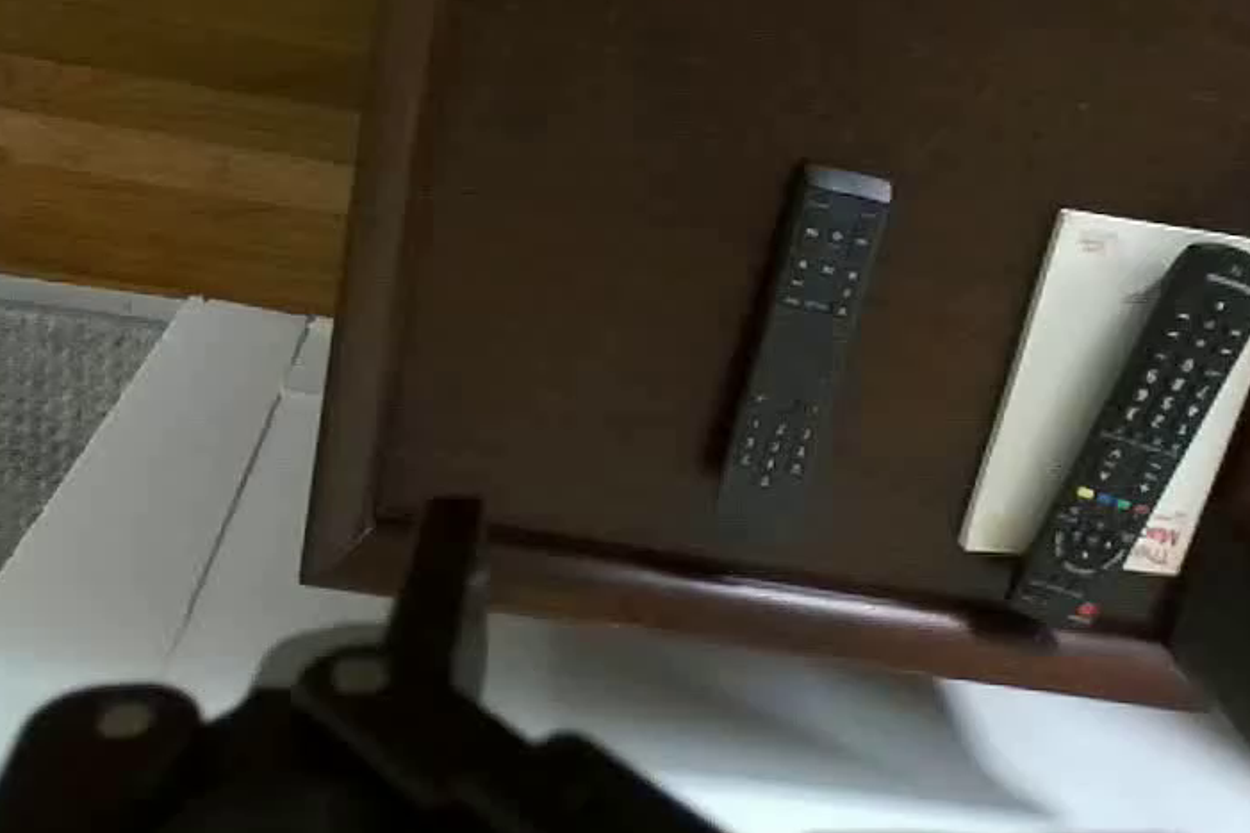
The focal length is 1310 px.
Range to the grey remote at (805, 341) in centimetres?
63.5 centimetres
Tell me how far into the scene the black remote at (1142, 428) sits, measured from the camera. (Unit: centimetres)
65.0 centimetres
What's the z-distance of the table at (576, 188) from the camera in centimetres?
61.8 centimetres
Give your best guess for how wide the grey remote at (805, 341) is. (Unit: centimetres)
4.8 centimetres
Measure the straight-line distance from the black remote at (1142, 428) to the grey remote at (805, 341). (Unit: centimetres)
17.6 centimetres
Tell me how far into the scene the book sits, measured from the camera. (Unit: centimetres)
66.2 centimetres
